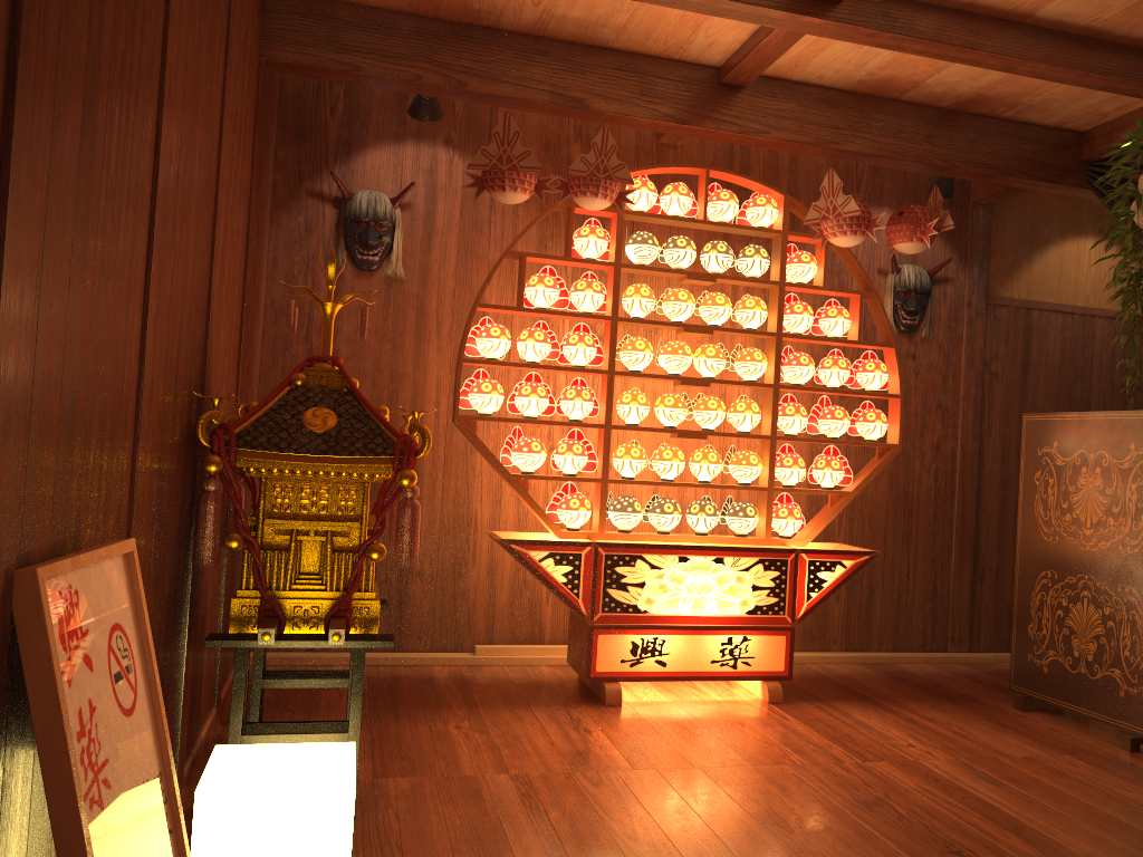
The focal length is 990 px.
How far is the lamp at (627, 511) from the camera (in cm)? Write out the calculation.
Edge pixels: (625, 495), (625, 532)
Physical span ≈ 15.5 cm
Span in pixels = 532 - 495 = 37 px
Distance from the camera = focal length × physical span / span in pixels = 990 × 15.5 / 37 = 414.7 cm
